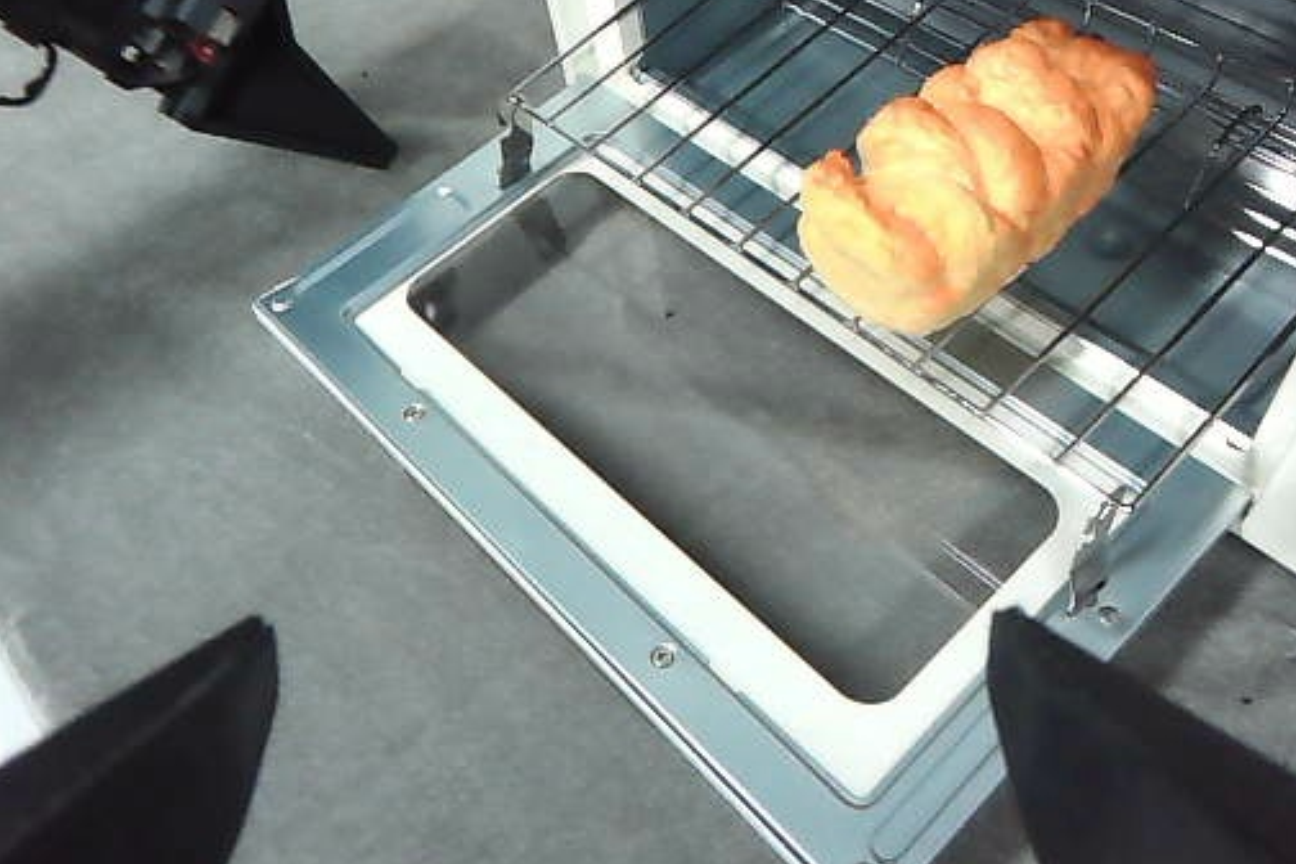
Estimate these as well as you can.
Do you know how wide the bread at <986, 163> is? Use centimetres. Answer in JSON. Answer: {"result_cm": 5.7}
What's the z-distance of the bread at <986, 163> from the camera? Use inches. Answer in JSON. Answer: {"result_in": 12.1}
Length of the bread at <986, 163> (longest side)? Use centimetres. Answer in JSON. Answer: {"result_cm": 10.5}
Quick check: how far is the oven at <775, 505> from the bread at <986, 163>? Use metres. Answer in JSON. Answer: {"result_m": 0.139}
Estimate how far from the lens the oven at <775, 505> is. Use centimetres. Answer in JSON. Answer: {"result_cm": 39.1}
